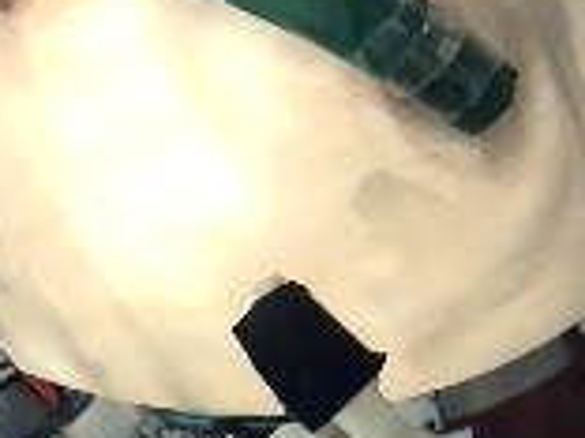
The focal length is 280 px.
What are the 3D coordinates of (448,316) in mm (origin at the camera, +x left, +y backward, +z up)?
(-97, -171, -63)

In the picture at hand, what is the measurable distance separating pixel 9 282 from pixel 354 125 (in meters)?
0.458

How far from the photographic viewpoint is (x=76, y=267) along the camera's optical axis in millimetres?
208

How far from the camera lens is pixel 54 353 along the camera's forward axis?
33.2cm

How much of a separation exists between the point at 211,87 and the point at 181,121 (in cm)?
2.5

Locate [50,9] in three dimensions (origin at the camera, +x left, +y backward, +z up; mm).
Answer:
(151, -103, 131)

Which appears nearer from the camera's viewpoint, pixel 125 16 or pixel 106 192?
pixel 125 16

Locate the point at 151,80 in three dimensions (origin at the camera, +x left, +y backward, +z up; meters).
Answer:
(0.072, -0.124, 0.072)

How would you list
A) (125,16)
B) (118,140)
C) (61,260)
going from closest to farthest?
(125,16) < (118,140) < (61,260)

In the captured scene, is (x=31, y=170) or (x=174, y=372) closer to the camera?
(x=31, y=170)

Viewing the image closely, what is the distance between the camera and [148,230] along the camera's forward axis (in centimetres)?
17.1

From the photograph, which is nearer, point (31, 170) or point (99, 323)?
point (31, 170)

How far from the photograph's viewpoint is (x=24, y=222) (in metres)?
0.200

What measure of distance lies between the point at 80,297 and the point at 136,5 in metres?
0.265

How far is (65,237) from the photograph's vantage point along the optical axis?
0.634ft

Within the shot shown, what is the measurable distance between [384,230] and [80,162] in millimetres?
194

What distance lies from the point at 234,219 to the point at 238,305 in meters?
0.066

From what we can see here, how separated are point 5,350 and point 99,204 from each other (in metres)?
0.733

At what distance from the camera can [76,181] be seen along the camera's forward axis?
163 millimetres

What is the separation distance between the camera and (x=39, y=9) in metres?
0.102

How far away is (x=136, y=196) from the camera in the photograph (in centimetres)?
16.0

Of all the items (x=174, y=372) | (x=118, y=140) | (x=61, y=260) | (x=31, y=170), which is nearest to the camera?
(x=118, y=140)

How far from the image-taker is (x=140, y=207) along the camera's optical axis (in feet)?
0.537
